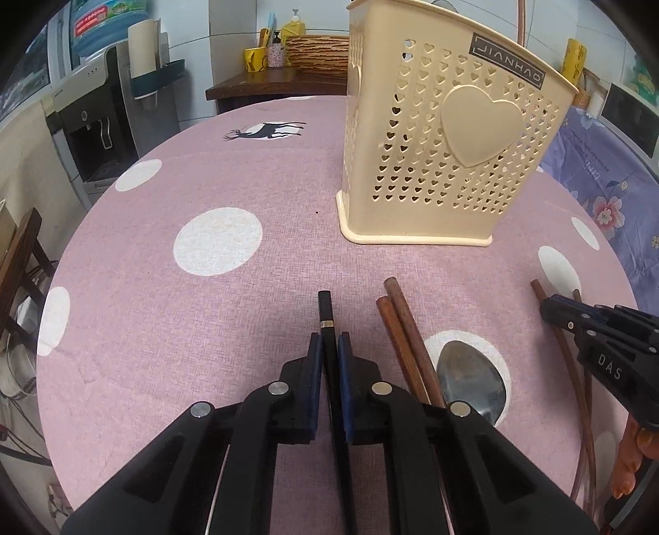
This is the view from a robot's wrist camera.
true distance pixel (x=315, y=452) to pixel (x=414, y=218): 15.1 centimeters
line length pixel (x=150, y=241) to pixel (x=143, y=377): 11.2 centimeters
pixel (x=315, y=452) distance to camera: 9.7 centimeters
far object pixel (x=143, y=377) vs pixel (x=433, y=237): Pixel (x=433, y=237)
